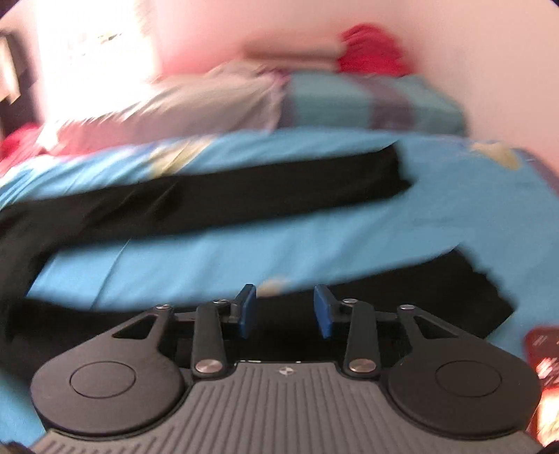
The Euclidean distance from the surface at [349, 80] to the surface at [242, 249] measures 94 centimetres.
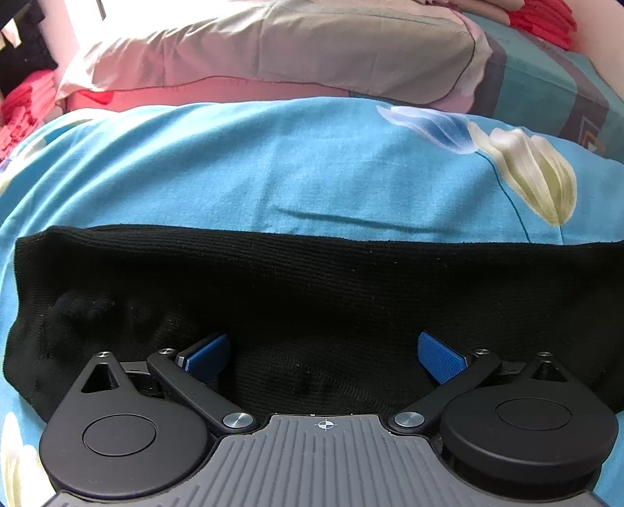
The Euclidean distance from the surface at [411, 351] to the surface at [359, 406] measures 4 centimetres.
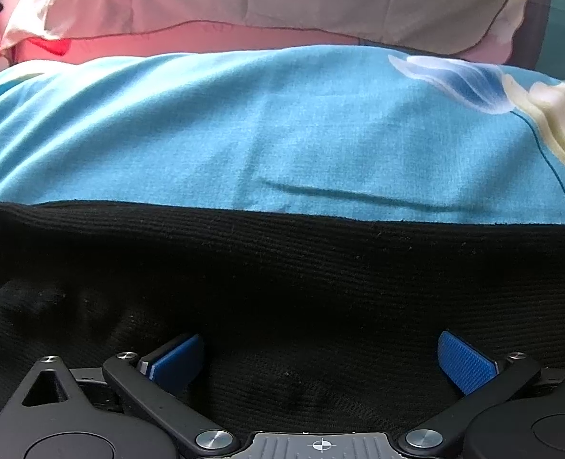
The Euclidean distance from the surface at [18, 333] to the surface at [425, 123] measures 26 centimetres.
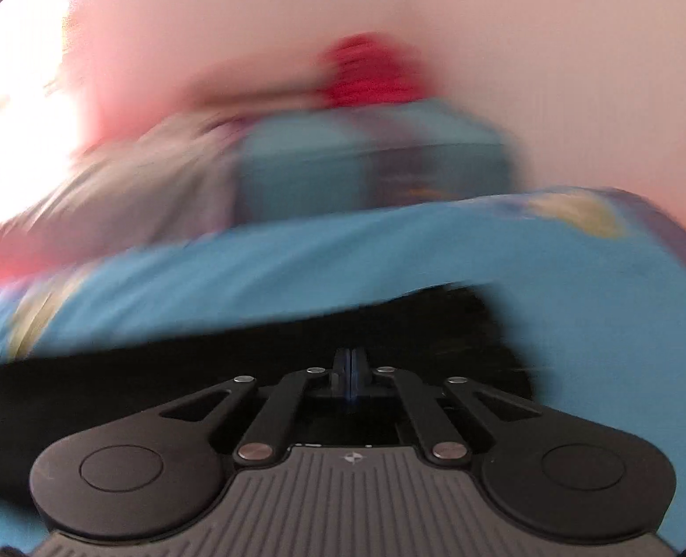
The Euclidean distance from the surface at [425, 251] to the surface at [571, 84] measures 60 centimetres.
